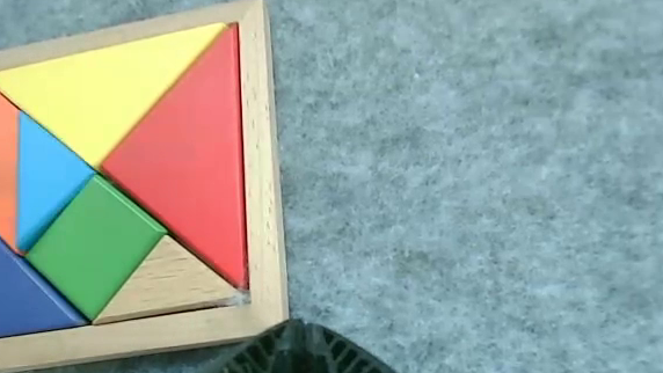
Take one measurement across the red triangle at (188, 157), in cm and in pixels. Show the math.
True size ≈ 4.6 cm
Edge pixels: (104, 161), (242, 156)
Apparent size = √((242 - 104)² + (161 - 156)²) = 138 px
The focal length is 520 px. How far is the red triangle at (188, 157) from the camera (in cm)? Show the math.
Distance from the camera = focal length × true size / apparent size = 520 × 4.6 / 138 = 17.3 cm
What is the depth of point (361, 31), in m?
0.18
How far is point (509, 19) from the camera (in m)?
0.17
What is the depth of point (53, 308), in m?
0.16
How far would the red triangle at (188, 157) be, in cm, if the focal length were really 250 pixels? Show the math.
Distance from the camera = focal length × true size / apparent size = 250 × 4.6 / 138 = 8.3 cm
